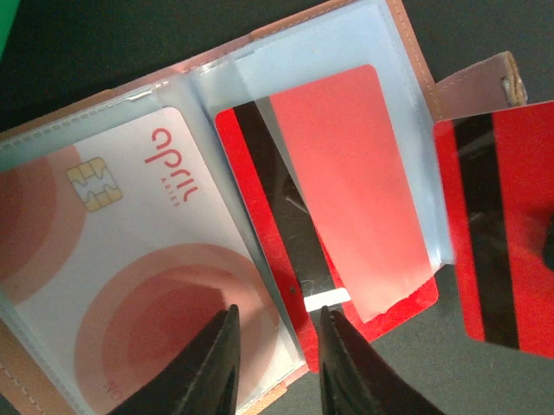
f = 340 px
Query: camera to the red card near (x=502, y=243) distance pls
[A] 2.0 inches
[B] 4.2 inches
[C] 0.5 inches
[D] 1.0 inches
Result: B
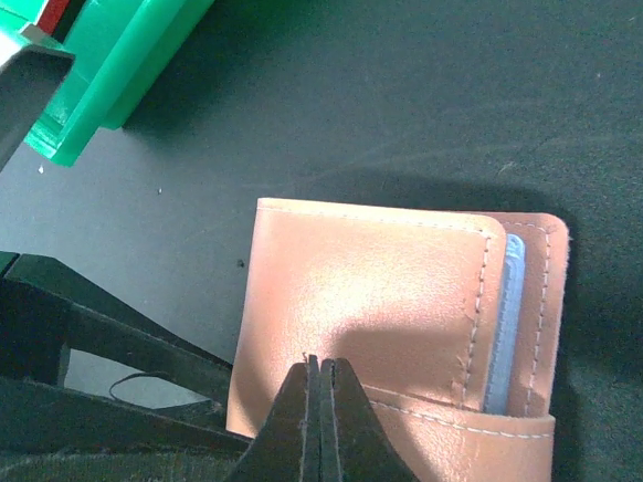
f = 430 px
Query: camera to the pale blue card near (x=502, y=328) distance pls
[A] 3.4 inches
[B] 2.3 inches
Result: A
